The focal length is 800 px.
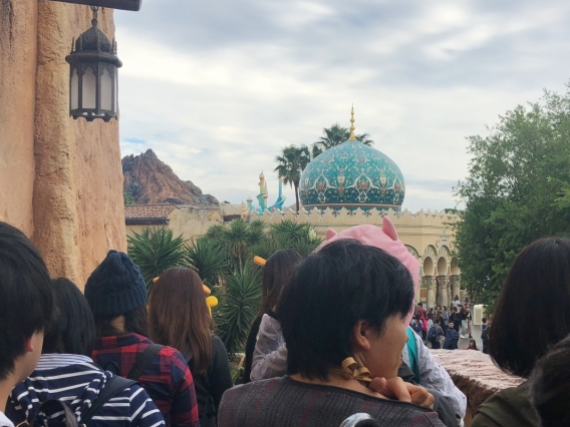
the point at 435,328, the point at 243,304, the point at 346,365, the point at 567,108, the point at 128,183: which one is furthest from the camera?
the point at 128,183

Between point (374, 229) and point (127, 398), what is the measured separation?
1.00 metres

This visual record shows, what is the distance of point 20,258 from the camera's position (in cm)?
143

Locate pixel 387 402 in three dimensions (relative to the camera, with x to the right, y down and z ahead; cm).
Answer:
(21, 38, 160)

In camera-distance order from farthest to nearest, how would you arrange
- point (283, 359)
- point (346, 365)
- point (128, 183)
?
point (128, 183), point (283, 359), point (346, 365)

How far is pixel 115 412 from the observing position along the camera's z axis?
6.70 ft

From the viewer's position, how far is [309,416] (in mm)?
1632

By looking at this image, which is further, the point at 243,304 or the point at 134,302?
the point at 243,304

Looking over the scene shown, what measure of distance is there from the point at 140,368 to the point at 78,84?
8.34 feet

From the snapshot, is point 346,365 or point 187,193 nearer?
point 346,365

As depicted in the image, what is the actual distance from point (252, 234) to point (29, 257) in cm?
1881

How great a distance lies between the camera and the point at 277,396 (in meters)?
1.70

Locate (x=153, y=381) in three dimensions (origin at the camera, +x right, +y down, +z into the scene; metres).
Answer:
(-0.43, 0.55, 2.61)

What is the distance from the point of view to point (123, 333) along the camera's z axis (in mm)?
2664

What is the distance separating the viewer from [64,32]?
5107 mm

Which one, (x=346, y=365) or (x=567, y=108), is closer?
(x=346, y=365)

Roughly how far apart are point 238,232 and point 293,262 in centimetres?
1632

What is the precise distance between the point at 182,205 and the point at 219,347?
101ft

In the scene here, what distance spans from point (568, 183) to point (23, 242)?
22.7 meters

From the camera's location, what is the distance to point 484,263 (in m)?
24.3

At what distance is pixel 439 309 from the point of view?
1114 inches

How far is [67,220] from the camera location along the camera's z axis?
4.94 m

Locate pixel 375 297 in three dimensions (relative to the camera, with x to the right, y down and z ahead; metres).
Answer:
(0.19, 0.18, 1.71)
